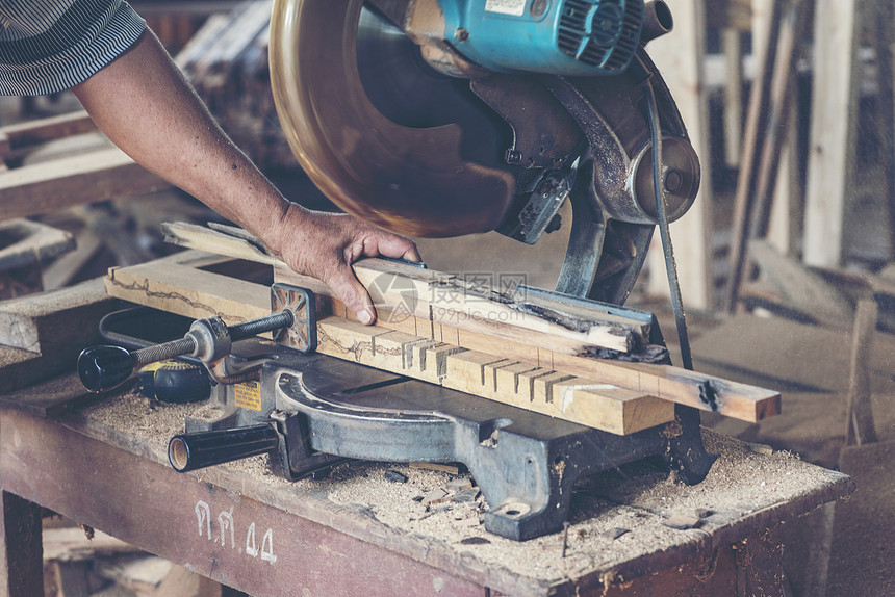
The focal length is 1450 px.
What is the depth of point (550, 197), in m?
1.413
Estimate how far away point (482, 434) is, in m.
1.261
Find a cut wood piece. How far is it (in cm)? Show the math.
Pixel: (451, 302)
Edge pixels: (168, 235), (642, 343)
Apparent size = sqrt((642 - 168)**2 + (343 - 235)**2) = 486 px
True size ~ 45.9 cm
Distance from the camera = focal length * true size / apparent size = 1450 * 45.9 / 486 = 136.9 cm
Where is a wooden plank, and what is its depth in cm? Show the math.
Pixel: (441, 357)
Edge pixels: (108, 284), (769, 414)
Apparent size = sqrt((769 - 108)**2 + (414 - 284)**2) = 674 px
True size ~ 64.4 cm
Distance from the camera = focal length * true size / apparent size = 1450 * 64.4 / 674 = 138.5 cm
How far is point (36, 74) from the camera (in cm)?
150.2
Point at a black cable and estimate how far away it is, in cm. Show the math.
Pixel: (665, 229)
Edge pixels: (646, 81), (686, 368)
Apparent size = sqrt((686 - 646)**2 + (368 - 81)**2) = 290 px
True size ~ 26.9 cm
Distance from the camera = focal length * true size / apparent size = 1450 * 26.9 / 290 = 134.5 cm
